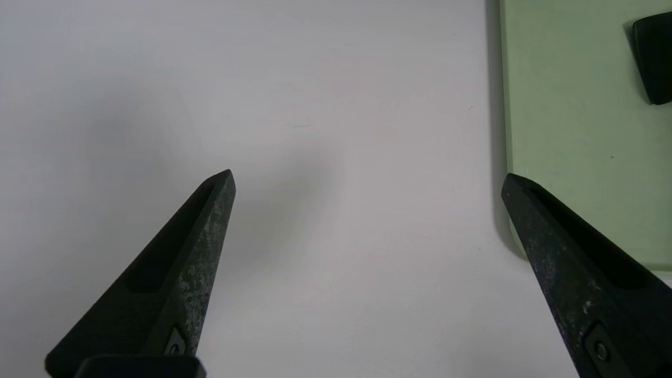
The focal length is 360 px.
(1) Estimate the true distance between the surface at x=531, y=114 and the surface at x=650, y=12.
Solution: About 0.148 meters
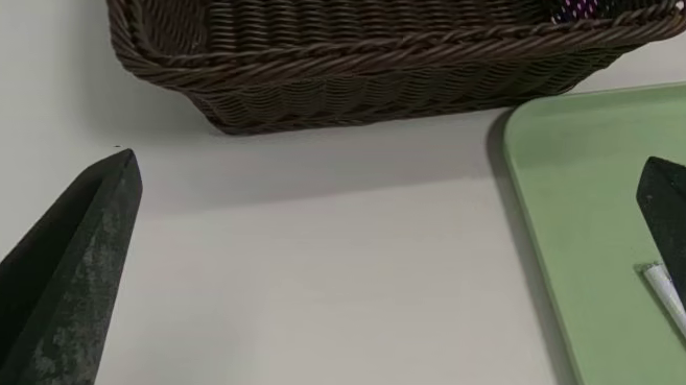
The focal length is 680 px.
(2) Estimate the true distance between the surface at x=334, y=306 and the surface at x=81, y=40.
Solution: About 0.260 meters
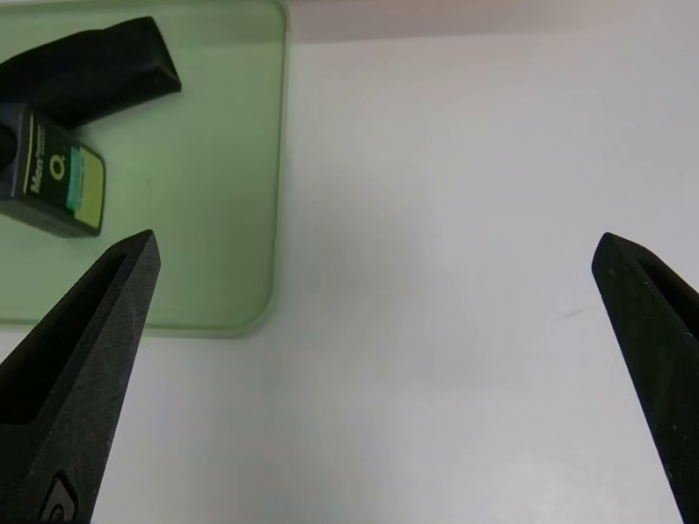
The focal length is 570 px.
(3) Estimate the true distance between the surface at x=194, y=32 and the surface at x=600, y=66.
Solution: About 0.307 meters
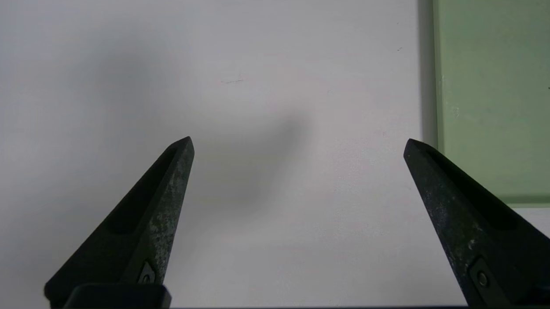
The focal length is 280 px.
(4) Estimate the true distance between the surface at x=446, y=168 and the surface at x=13, y=96.
Solution: About 0.290 meters
